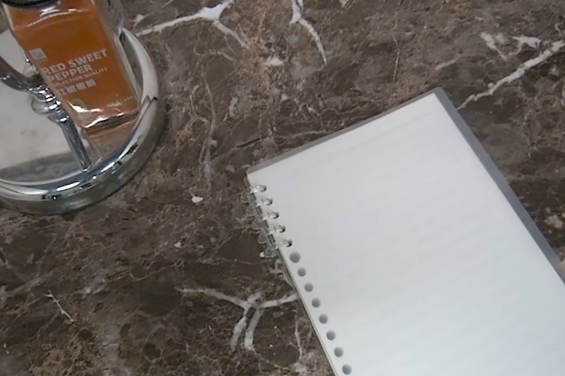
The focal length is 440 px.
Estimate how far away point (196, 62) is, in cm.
32.9
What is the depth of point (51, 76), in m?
0.235
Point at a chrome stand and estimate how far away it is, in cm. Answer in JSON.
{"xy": [28, 156], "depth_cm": 27.9}
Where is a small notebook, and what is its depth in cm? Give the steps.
Position in the image: (465, 338)
Endpoints: (329, 360), (538, 232)
Apparent size = √((538 - 329)² + (360 - 232)²) = 245 px
Physical size ≈ 15.2 cm
Distance from the camera = focal length × physical size / apparent size = 440 × 15.2 / 245 = 27.3 cm
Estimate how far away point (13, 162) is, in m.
0.278
